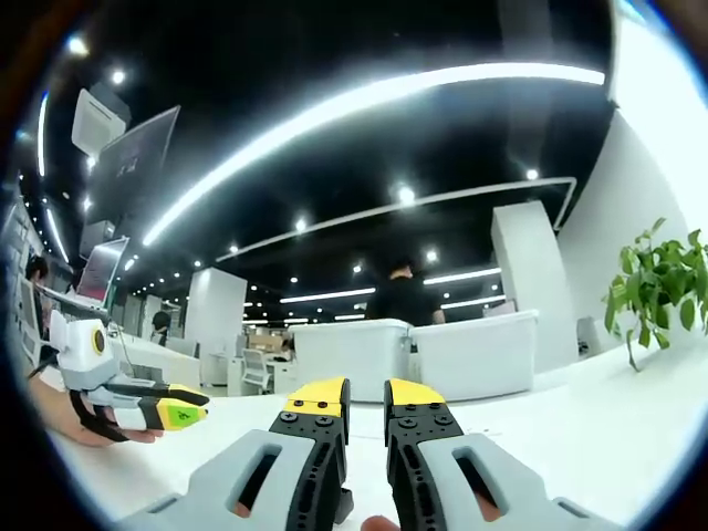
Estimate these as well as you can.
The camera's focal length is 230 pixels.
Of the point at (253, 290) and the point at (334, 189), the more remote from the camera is the point at (253, 290).
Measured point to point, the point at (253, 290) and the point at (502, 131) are 5.94 m apart.
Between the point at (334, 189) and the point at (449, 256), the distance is 2.67 m.
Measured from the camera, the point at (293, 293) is 5.31 m away.
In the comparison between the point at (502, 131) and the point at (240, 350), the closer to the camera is the point at (502, 131).
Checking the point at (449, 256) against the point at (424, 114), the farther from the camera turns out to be the point at (449, 256).
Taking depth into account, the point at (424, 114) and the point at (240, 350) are 4.09 m apart.
